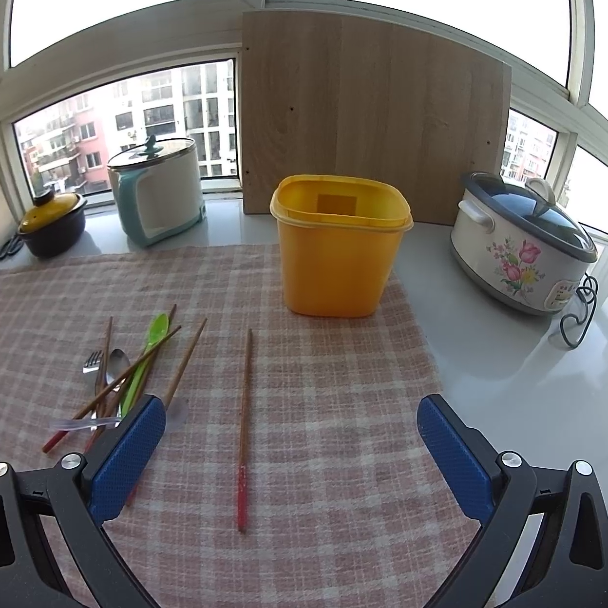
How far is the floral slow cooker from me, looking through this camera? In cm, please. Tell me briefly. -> Looks like 30.5 centimeters.
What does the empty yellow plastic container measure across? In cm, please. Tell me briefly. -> Something like 12.2 centimeters.
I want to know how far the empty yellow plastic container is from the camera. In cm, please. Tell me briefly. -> 27.9 centimeters.
